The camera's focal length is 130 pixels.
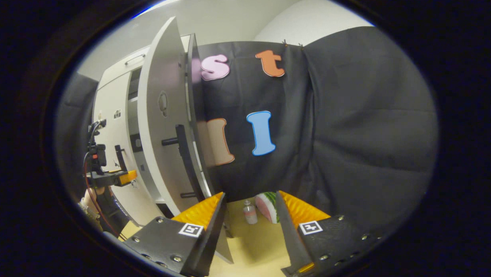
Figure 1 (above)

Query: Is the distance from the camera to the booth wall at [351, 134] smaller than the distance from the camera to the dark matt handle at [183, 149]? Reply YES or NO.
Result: NO.
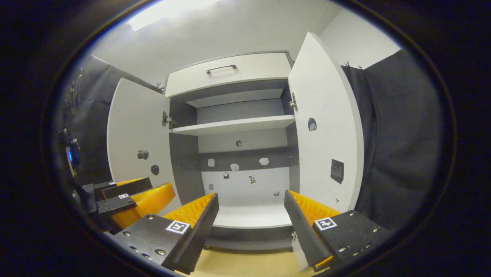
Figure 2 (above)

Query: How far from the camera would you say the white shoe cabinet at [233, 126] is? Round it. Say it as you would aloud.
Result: Forty-one centimetres.
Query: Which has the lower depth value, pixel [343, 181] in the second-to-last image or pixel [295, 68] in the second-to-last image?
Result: Pixel [343, 181] in the second-to-last image.
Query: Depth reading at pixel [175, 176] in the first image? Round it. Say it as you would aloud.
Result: Seventeen centimetres.
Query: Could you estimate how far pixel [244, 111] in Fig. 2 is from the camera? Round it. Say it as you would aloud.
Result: Fifty-nine centimetres.
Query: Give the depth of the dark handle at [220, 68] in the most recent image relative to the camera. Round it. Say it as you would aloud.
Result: Thirty-six centimetres.
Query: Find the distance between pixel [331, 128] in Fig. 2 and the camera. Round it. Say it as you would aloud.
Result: Eighteen centimetres.
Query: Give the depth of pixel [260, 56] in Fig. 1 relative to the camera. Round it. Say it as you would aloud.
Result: Sixty-seven centimetres.
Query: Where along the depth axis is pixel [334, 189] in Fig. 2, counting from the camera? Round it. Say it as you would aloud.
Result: Seventeen centimetres.
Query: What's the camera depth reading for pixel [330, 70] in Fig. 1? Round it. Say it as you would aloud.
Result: Fifty-one centimetres.
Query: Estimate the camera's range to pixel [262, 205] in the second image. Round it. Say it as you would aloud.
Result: Fifty-four centimetres.
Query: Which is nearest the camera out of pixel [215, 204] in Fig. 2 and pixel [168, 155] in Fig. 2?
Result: Pixel [215, 204] in Fig. 2.
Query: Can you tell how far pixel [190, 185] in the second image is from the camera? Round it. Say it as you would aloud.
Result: Forty-nine centimetres.
